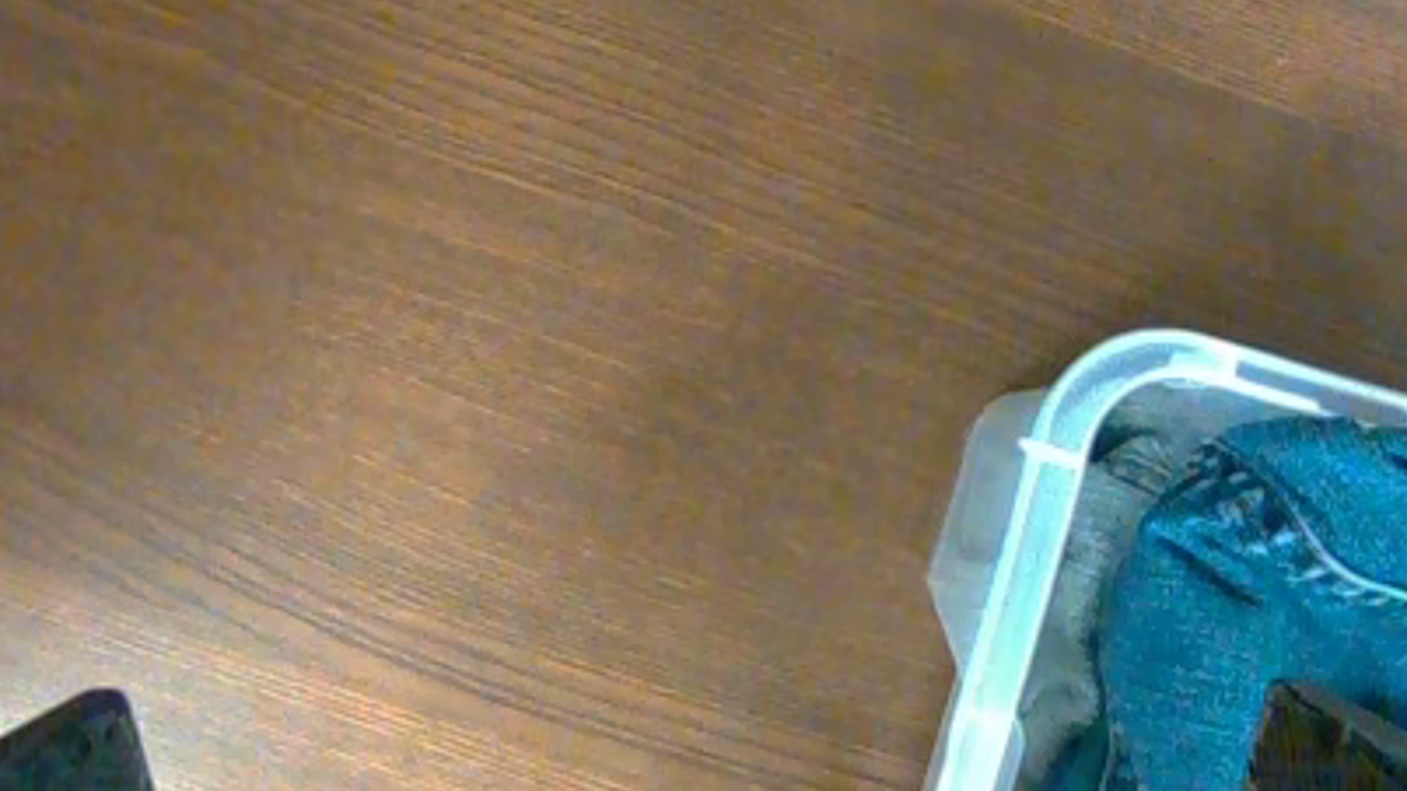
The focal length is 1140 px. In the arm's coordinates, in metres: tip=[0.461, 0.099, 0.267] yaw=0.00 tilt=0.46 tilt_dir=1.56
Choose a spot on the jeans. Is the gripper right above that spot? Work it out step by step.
Jeans: at (1345, 565)
Spot straight below the gripper: (699, 454)
Error right in the image ≈ 0.137 m
Error up in the image ≈ -0.010 m
Image right, in the arm's axes = (cos(yaw), sin(yaw)) = (cos(0.00), sin(0.00)) = (1.000, 0.000)
Image up, in the arm's axes = (-sin(yaw), cos(yaw)) = (0.000, 1.000)
Move = error right × image right + error up × image up = 0.137 × (1.000, 0.000) + (-0.010) × (0.000, 1.000) = (0.137, -0.010) m
Goal = tip + move = (0.461, 0.099) + (0.137, -0.010) = (0.598, 0.089) m
Distance to move = √(0.137² + (-0.010)²) = 0.137 m
Lined up (within 0.02 m)? 0.137 ≥ 0.02, so no
